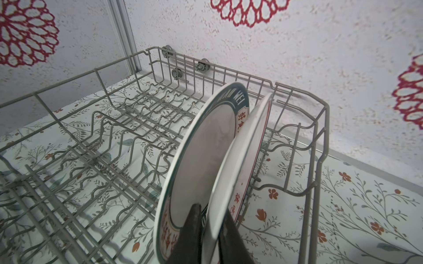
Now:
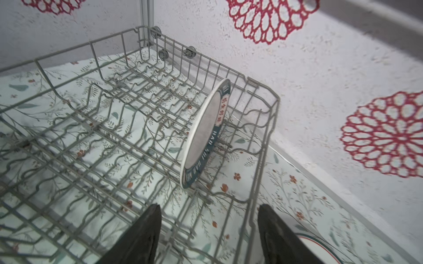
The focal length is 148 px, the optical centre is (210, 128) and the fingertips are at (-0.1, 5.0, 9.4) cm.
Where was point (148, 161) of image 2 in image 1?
[145, 203]
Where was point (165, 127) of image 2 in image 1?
[170, 156]
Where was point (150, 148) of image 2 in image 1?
[149, 185]
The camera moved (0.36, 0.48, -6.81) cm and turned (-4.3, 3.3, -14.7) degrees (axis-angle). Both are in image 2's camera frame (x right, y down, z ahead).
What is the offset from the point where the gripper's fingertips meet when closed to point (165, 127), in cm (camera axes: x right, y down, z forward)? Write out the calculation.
Same point in image 1: (170, 156)
Lens distortion: small
Without the rotation = (170, 156) rotated by (4.3, -3.3, 14.7) degrees = (157, 133)
Disparity in x = 157 - 165 = -8 px, too small to triangulate
Depth by eye ≈ 33.8 cm
Right of the camera ≈ -10.1 cm
Down from the camera ≈ -0.2 cm
From the fingertips = (right, down, depth) - fingertips = (-10.1, -0.2, 33.8) - (-0.1, 5.0, 9.4) = (-10.0, -5.2, 24.4) cm
Is that point where the fingertips would close? no
